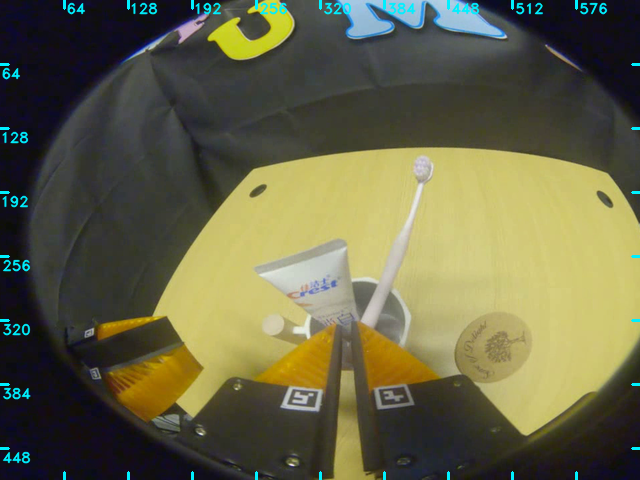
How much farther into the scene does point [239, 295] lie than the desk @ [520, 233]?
13.2 centimeters
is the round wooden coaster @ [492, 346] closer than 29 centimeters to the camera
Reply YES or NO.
YES
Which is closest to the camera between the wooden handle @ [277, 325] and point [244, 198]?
the wooden handle @ [277, 325]
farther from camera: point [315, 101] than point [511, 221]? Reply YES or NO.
YES
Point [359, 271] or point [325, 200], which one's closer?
point [359, 271]
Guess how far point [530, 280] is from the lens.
16.2 centimeters
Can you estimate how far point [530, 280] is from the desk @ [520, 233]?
8.9 centimeters
